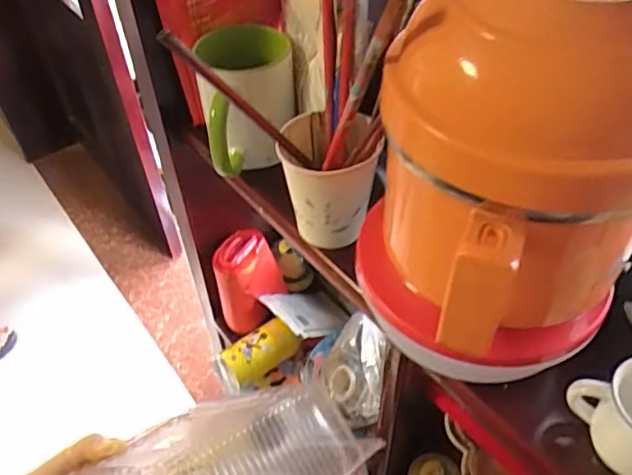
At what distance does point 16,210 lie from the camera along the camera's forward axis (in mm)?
2002

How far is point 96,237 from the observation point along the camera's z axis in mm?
1904

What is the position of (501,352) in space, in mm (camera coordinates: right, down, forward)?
(97, 60, 297)

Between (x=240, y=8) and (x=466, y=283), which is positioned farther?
(x=240, y=8)

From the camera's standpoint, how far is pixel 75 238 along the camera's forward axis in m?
1.91

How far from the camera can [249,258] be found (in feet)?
2.13

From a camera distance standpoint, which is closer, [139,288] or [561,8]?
[561,8]

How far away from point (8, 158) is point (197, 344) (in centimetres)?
121.3

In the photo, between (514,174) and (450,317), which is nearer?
(514,174)

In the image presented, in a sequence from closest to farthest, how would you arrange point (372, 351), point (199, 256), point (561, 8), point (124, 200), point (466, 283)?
point (561, 8)
point (466, 283)
point (372, 351)
point (199, 256)
point (124, 200)

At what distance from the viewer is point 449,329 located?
253 mm

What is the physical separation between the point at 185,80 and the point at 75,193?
5.927 ft

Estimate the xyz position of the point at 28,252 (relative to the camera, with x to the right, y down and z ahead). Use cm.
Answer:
(-97.5, 5.1, 192.1)

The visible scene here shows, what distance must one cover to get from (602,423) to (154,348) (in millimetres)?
1543

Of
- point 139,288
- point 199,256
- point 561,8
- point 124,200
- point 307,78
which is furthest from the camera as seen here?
point 124,200

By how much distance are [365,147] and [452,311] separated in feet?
0.56

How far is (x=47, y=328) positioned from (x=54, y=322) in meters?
0.03

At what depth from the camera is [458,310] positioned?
0.796 ft

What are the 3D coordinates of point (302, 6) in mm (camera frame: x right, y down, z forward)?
(-11, -180, 442)

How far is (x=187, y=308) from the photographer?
170.8cm

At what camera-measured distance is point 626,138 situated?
0.735ft

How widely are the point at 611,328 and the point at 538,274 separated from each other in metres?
0.16

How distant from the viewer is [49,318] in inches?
70.31
